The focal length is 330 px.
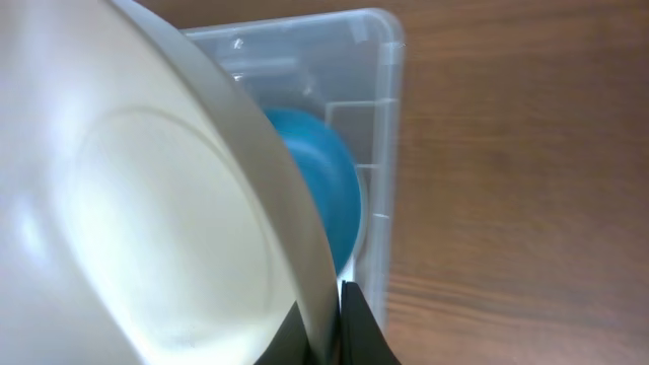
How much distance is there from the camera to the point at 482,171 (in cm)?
32.8

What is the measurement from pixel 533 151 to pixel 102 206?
35.2cm

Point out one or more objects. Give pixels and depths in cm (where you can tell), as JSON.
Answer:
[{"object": "cream bowl", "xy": [152, 223]}, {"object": "container", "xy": [380, 121], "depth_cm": 36.2}, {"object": "blue bowl", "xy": [325, 193]}]

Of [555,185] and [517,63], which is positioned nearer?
[555,185]

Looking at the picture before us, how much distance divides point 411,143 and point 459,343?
201mm

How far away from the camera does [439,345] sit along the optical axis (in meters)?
0.310

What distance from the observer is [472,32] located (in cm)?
35.7

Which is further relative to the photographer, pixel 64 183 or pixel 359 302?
pixel 64 183

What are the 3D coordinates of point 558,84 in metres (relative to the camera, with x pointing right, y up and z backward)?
(0.234, 0.096, -0.323)

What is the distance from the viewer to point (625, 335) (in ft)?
0.896

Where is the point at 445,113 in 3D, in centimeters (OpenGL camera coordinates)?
(13.2, 7.3, -34.9)

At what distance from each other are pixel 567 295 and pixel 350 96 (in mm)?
283

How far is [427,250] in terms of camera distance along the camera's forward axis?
328 millimetres

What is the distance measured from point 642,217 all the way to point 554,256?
78 millimetres

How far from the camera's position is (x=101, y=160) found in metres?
0.137

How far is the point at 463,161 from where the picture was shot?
0.334 m

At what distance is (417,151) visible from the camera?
1.146 feet

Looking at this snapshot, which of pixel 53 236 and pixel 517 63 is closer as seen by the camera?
pixel 53 236
